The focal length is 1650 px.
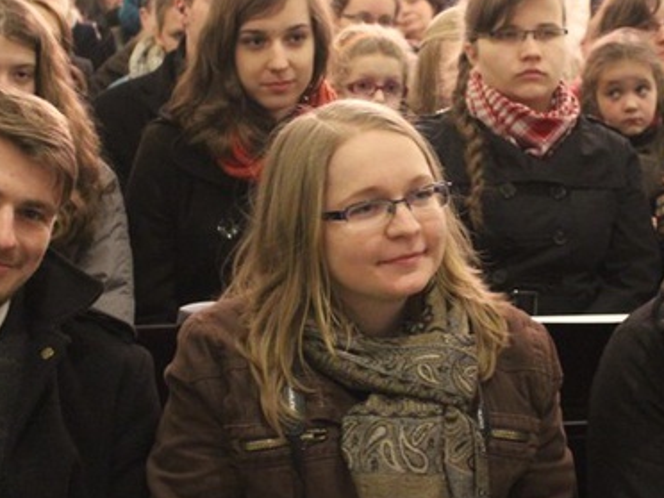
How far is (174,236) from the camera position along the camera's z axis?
426 cm

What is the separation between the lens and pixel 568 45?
15.2 ft

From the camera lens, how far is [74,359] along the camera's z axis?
9.67 ft

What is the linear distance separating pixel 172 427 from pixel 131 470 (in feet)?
0.39

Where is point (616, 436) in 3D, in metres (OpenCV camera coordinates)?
(0.51, 0.34, 2.94)

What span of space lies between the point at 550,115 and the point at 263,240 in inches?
57.0

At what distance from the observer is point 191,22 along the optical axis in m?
5.16

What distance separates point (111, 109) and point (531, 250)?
1.50 meters

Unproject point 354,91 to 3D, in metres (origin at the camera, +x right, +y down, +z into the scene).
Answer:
(0.07, -0.49, 5.20)

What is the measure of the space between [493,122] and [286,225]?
1.40 metres

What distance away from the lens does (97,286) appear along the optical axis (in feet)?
9.69

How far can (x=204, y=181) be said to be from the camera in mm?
4264

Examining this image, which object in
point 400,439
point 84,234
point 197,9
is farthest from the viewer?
point 197,9

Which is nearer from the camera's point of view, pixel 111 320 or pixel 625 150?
pixel 111 320

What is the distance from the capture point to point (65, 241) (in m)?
3.68

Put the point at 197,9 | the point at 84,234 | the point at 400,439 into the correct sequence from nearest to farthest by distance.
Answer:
the point at 400,439
the point at 84,234
the point at 197,9

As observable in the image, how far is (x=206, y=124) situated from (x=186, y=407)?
1528 mm

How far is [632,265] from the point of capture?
4.26 metres

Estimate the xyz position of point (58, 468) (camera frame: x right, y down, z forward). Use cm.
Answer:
(-46, 37, 283)

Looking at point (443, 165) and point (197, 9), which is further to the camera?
point (197, 9)

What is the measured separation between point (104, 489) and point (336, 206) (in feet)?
2.10

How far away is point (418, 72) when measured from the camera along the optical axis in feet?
17.3
